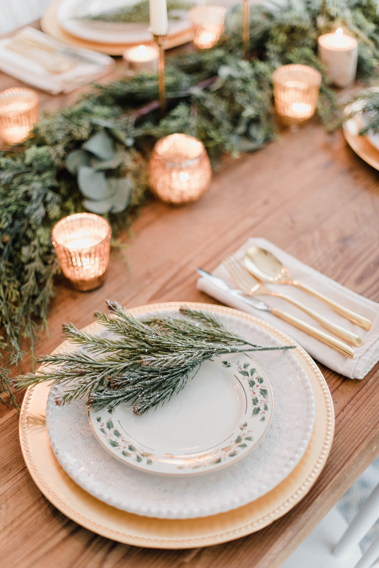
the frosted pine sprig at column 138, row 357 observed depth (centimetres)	74.6
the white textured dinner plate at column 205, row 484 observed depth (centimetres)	67.6
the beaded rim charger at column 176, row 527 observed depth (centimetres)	66.3
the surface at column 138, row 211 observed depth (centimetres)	108.4
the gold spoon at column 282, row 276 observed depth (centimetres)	92.7
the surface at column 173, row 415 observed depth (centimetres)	73.4
